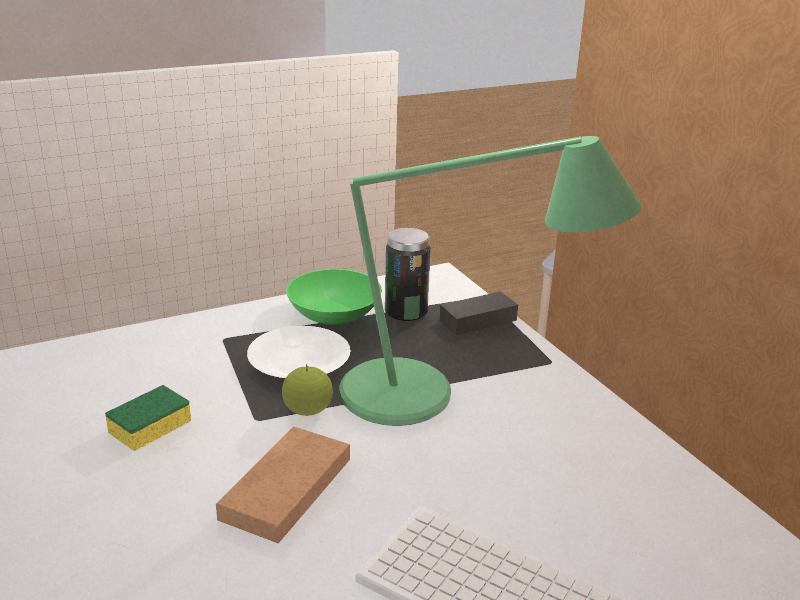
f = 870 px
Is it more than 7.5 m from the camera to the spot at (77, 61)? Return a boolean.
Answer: false
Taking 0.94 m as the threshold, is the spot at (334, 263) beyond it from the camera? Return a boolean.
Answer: true
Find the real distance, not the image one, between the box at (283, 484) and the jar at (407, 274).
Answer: My estimate is 0.47 m.
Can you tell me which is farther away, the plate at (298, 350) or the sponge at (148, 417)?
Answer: The plate is the more distant one.
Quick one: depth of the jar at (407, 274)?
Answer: Roughly 1.38 m from the viewpoint.
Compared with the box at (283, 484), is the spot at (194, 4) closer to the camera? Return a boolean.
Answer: false
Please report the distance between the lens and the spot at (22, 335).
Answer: Somewhere near 1.58 m.
